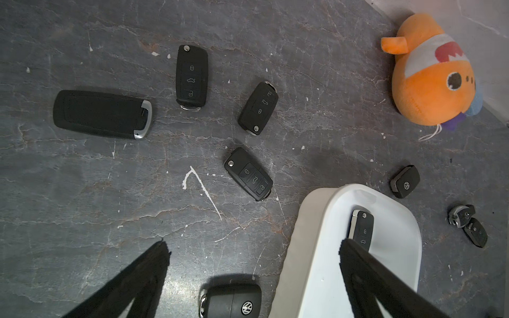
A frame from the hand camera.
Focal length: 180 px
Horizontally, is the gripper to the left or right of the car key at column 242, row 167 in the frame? Right
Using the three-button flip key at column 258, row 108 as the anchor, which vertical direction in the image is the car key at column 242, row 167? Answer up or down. Down
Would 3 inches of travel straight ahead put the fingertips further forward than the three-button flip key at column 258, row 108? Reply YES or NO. NO
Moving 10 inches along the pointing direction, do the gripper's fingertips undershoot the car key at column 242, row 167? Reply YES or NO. NO
